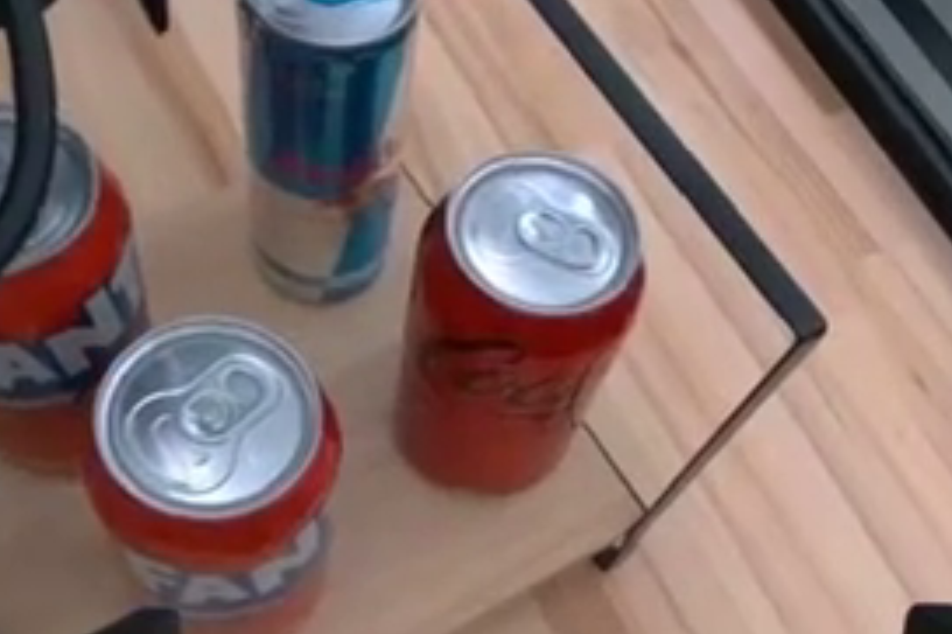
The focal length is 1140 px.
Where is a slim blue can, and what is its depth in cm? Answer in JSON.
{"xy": [327, 57], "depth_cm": 32.1}
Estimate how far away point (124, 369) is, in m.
0.28
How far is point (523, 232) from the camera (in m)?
0.31
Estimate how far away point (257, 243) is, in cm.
41.9
